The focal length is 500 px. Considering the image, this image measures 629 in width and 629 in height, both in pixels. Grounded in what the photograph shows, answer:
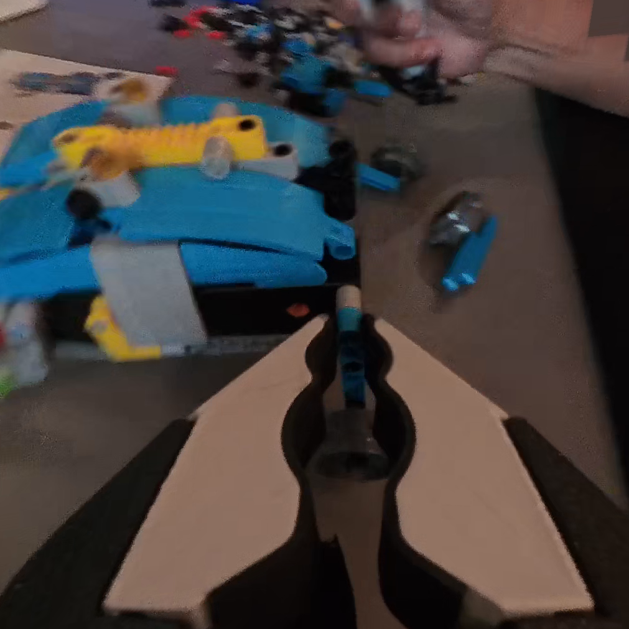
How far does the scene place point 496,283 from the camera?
0.955 ft

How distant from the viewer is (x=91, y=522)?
7.4 cm

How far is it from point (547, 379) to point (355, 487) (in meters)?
0.118

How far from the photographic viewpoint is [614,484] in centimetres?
20.0

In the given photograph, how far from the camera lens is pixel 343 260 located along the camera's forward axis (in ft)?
0.485

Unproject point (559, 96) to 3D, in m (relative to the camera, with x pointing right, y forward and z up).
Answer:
(0.219, 0.446, 0.186)

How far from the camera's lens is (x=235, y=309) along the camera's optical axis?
5.89 inches

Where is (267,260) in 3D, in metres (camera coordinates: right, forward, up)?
(-0.011, 0.137, 0.013)

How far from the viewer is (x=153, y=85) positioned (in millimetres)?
417

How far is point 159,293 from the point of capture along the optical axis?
0.142 meters

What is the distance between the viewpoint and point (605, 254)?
293 mm

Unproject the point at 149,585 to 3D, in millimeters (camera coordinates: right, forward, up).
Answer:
(-21, 64, -36)

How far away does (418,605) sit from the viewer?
0.068 meters
